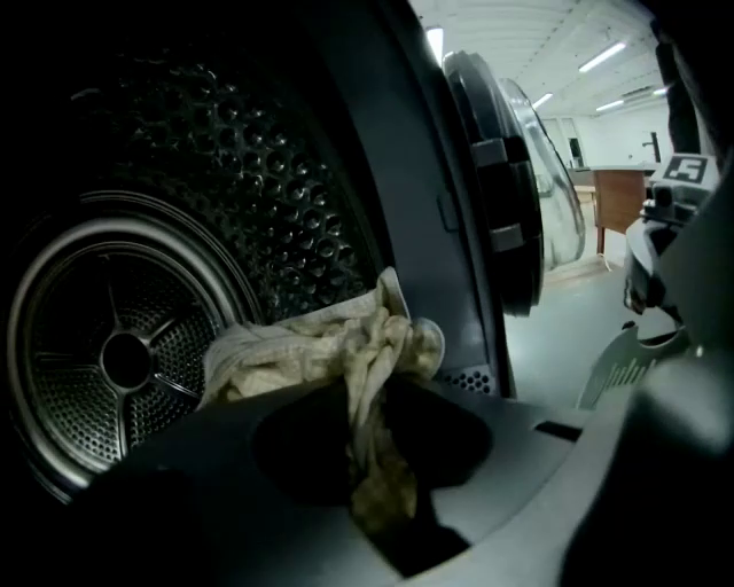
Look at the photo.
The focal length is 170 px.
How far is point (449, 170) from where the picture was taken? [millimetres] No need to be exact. about 94 mm
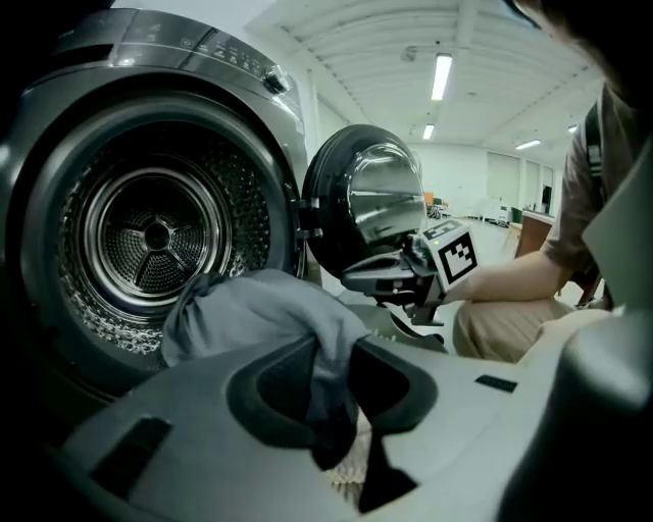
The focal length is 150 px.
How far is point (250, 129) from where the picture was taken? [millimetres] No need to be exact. about 196 mm
